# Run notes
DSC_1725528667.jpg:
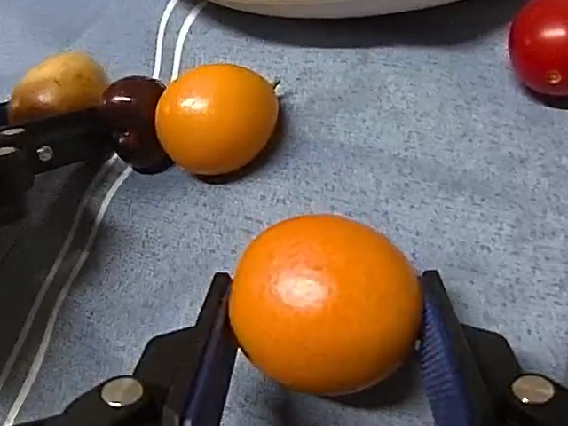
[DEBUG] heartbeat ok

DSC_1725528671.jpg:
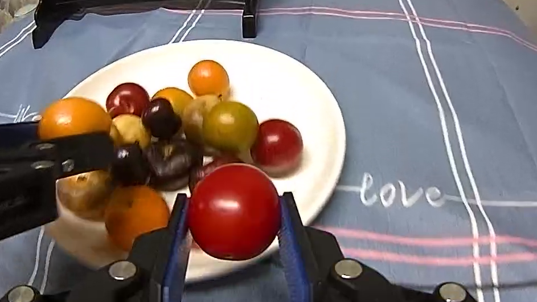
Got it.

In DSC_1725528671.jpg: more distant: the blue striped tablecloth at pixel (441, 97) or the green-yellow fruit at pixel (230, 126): the blue striped tablecloth
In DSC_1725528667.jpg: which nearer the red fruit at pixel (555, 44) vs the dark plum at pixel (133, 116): the red fruit
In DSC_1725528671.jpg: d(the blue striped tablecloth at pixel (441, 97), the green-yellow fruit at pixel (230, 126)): 218 mm
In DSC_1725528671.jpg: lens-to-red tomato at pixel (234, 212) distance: 103 mm
